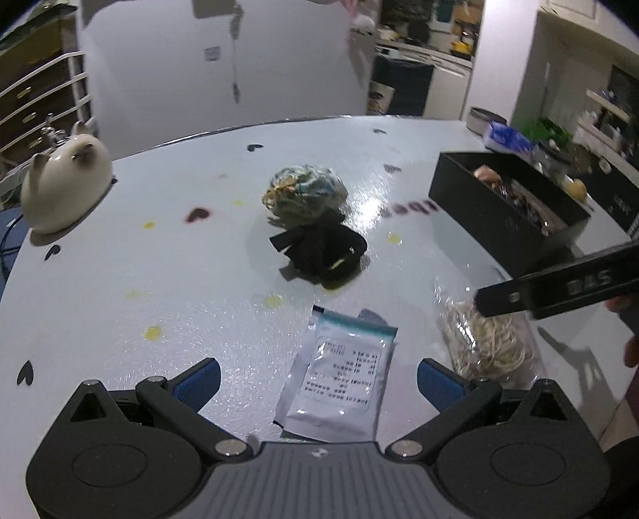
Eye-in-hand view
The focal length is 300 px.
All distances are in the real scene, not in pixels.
**Question:** How far does point column 320, row 46 sit from point column 264, row 72?
**Answer:** It comes to 25.5 centimeters.

**Question:** Point column 217, row 316 to point column 457, row 131, how far?
**Answer:** Just about 71.3 centimeters.

**Question:** checking depth order, point column 409, row 387 or point column 457, row 131 nearer the camera?
**Answer:** That would be point column 409, row 387.

